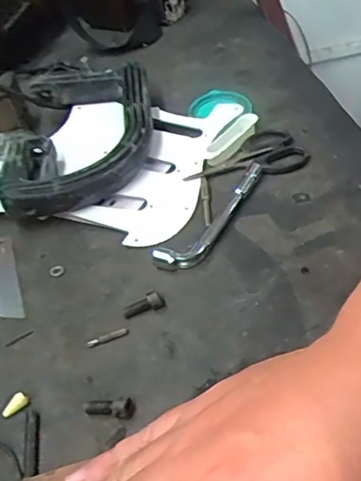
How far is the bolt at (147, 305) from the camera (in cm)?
38.2
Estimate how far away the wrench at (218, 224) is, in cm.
44.6
